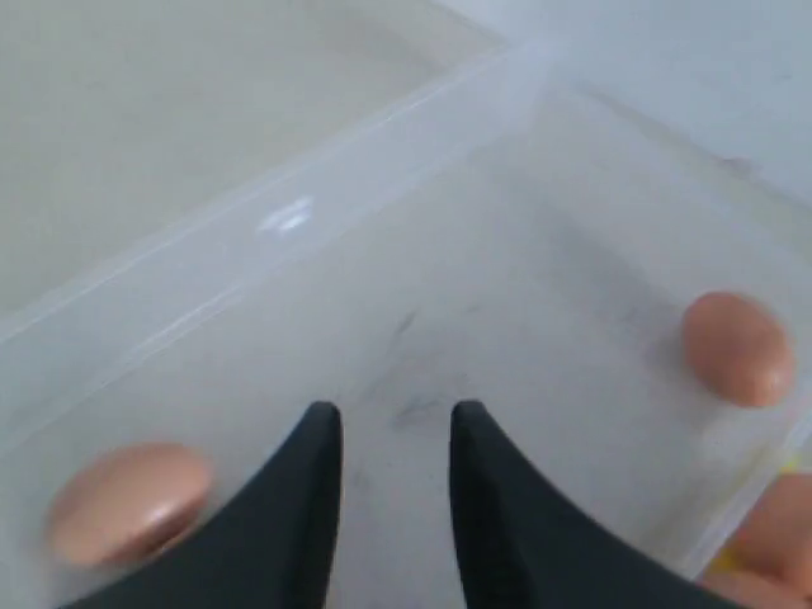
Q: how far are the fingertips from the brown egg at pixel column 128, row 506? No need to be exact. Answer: Approximately 6 inches.
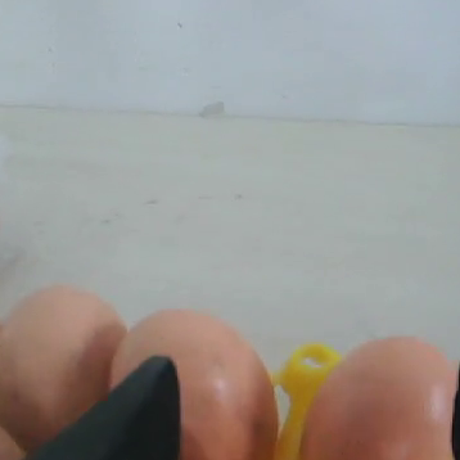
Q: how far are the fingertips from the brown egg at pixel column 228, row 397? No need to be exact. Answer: Approximately 2 inches.
